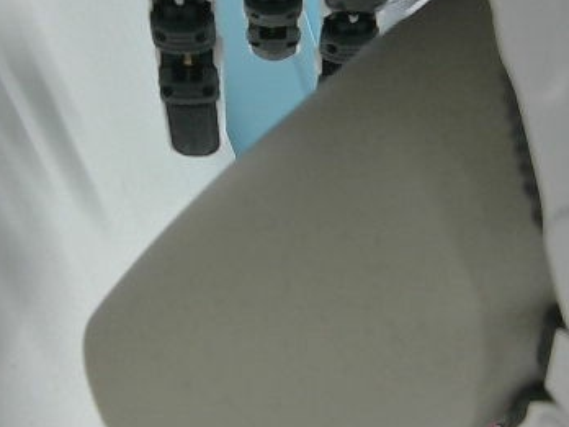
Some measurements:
<question>Which is nearer in depth, pixel (546,218) or the paper cup near (350,301)?</question>
<answer>pixel (546,218)</answer>
<question>Ranking pixel (257,380) and pixel (566,231) by distance from the camera, which comes out farther?</question>
<answer>pixel (257,380)</answer>
<question>quick check: pixel (74,409) or pixel (461,198) closer to cam?</question>
<answer>pixel (461,198)</answer>
<question>Give me the direct distance from the paper cup near (350,301) to pixel (74,409). Give it in inches.</question>
<answer>6.1</answer>
<question>Is pixel (535,107) located more distant from the camera compared to pixel (210,31)?</question>
<answer>No</answer>
